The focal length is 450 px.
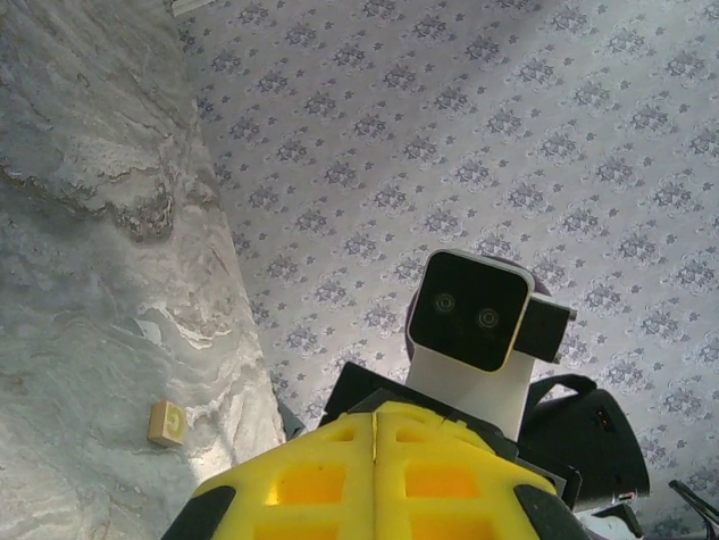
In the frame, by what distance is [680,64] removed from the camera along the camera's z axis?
1.990 feet

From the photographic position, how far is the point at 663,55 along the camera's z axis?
2.003ft

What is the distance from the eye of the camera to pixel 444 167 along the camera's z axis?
0.653 metres

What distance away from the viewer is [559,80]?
631mm

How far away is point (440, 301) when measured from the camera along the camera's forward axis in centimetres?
16.2

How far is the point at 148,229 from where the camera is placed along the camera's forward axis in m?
0.433

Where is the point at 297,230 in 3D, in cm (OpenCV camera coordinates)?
(-9.5, -6.1, 68.1)

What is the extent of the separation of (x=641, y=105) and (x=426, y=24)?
0.327m

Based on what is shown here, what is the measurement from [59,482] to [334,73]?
61.6 centimetres

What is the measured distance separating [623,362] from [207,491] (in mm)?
670

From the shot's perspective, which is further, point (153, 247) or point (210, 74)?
point (210, 74)

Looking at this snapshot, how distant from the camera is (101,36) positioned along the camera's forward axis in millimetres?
443

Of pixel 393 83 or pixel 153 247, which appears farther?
pixel 393 83

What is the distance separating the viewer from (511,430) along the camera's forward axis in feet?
0.563

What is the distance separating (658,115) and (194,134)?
63.6 cm

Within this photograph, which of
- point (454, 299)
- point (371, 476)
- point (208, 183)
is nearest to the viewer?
point (371, 476)

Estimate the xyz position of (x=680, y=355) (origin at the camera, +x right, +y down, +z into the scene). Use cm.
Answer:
(43.1, 11.4, 59.4)

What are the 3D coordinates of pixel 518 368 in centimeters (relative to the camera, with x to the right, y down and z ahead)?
(6.1, 3.8, 17.2)

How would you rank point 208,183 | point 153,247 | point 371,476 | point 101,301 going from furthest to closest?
point 208,183
point 153,247
point 101,301
point 371,476

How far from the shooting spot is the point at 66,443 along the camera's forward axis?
283 millimetres

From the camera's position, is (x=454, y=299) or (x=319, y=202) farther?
(x=319, y=202)

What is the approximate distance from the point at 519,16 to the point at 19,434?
0.743 metres

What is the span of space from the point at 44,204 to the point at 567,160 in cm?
61.5
